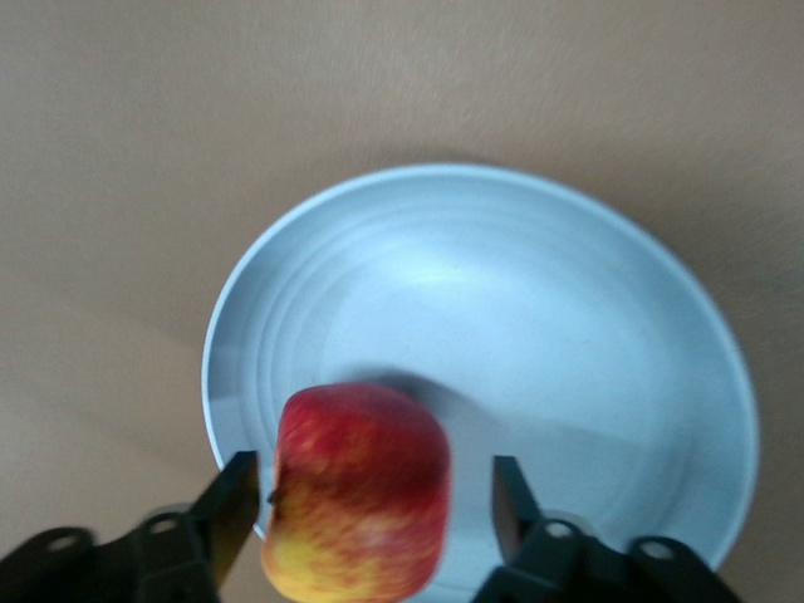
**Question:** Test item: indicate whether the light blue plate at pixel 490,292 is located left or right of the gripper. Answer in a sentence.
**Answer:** From the hand's current position, the light blue plate at pixel 490,292 is to the right.

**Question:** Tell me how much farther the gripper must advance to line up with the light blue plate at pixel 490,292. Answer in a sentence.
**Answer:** Looking down the gripper's axis, the fingertips are behind the light blue plate at pixel 490,292 by 15 millimetres.

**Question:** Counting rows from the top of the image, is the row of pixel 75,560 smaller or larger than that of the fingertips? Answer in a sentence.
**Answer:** The row number is larger for pixel 75,560.

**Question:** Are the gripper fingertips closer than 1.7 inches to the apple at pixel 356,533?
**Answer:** Yep.

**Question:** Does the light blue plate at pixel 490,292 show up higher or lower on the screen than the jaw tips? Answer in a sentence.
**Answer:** In the picture, the light blue plate at pixel 490,292 appears higher than the jaw tips.

